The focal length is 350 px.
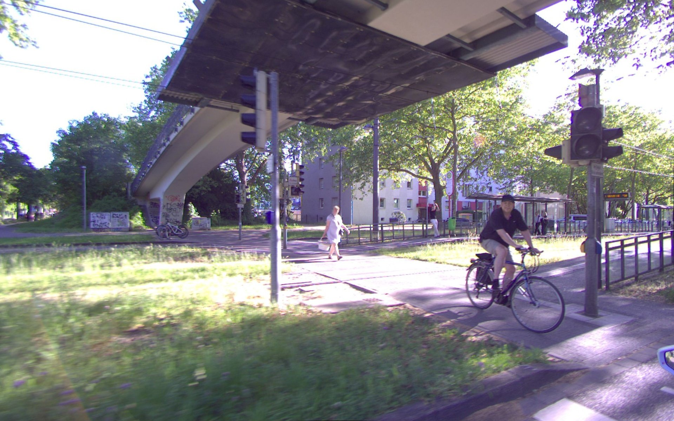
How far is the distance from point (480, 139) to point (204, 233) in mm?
26119

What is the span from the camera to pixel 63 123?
3385 centimetres

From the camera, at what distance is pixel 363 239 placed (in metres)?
17.8

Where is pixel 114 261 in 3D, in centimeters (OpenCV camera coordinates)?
(-601, 124, 923)

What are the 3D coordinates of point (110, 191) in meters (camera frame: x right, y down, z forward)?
(-21.43, -1.91, 32.29)

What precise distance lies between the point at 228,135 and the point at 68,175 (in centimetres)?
2490

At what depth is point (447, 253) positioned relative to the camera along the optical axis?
463 inches

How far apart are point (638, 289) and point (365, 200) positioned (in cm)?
3774

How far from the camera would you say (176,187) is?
26.8 metres

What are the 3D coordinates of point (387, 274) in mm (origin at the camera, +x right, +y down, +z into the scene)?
(1118, 1368, 8022)

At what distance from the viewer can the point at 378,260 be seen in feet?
33.7

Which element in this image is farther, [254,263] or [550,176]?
[550,176]

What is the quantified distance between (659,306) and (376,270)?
5.17m

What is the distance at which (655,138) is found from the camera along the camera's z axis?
1218 inches

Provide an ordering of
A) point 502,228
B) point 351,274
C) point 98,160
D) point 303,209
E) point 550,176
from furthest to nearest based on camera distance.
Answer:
point 303,209
point 550,176
point 98,160
point 351,274
point 502,228

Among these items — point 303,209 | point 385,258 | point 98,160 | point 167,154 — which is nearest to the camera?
point 385,258

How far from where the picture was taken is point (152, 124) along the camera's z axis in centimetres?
3220

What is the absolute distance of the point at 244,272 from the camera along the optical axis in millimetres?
7747

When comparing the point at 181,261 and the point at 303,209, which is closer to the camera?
the point at 181,261

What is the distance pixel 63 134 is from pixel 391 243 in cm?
3480

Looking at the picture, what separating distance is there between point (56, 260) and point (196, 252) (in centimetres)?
360

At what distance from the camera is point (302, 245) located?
50.8ft

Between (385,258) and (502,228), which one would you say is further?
(385,258)
